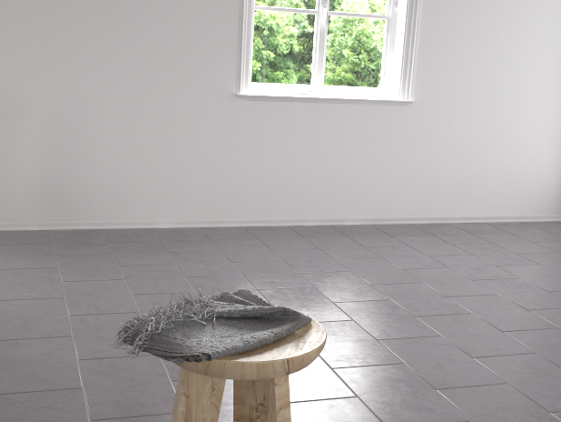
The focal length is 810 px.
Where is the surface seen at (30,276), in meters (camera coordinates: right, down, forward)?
(-1.23, 0.32, 3.95)

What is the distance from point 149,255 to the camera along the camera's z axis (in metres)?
4.48

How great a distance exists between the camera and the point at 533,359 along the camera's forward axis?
3.22m

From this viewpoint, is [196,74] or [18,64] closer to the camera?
[18,64]

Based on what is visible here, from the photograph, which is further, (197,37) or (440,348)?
(197,37)

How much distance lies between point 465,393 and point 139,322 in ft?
4.59

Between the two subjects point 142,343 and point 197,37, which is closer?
point 142,343

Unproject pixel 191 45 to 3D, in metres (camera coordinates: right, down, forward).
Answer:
(-0.55, -1.01, 4.97)

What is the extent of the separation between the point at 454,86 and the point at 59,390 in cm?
377

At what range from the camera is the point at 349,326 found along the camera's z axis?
3501 millimetres

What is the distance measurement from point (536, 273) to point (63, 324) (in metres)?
2.65

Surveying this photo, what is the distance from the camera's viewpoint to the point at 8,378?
277 centimetres

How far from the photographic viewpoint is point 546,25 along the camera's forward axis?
18.7 feet

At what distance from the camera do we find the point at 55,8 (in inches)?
185

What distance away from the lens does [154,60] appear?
4.92 m

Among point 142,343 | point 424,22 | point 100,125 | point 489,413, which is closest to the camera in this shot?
point 142,343

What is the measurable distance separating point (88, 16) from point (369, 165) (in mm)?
2059

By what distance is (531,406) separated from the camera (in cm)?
278

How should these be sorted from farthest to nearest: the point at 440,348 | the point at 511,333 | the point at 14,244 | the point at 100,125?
1. the point at 100,125
2. the point at 14,244
3. the point at 511,333
4. the point at 440,348

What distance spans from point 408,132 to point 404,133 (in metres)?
0.04

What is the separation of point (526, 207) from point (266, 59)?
7.36 ft

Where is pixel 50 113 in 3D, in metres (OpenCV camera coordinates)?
(-1.36, -0.58, 4.80)

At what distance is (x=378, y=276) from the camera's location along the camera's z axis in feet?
14.1
